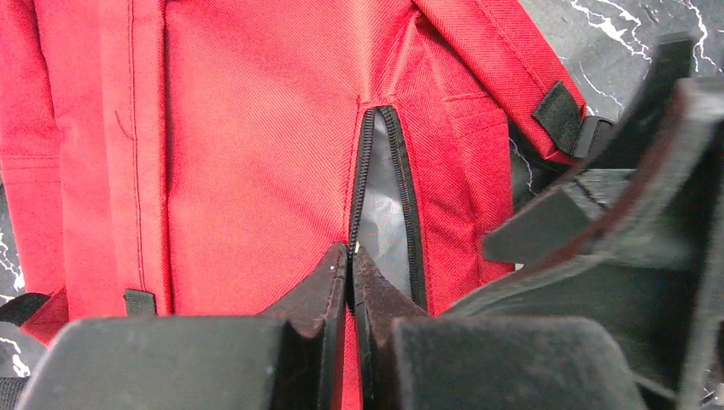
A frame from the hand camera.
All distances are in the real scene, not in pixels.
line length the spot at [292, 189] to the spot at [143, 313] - 11.9 centimetres.
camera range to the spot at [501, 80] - 18.3 centimetres.
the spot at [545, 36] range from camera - 25.3 centimetres.
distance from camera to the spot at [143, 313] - 20.7 centimetres.
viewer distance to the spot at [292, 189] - 17.1 centimetres.
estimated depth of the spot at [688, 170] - 7.8 centimetres.
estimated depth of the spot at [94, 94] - 20.4 centimetres.
